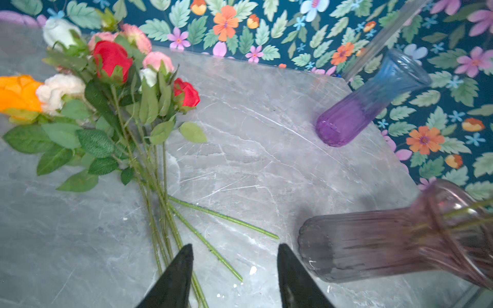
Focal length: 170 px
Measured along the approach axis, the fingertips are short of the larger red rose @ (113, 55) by 0.245 meters.
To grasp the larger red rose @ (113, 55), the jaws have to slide left.
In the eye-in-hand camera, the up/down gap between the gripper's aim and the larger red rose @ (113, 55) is 0.098 meters up.
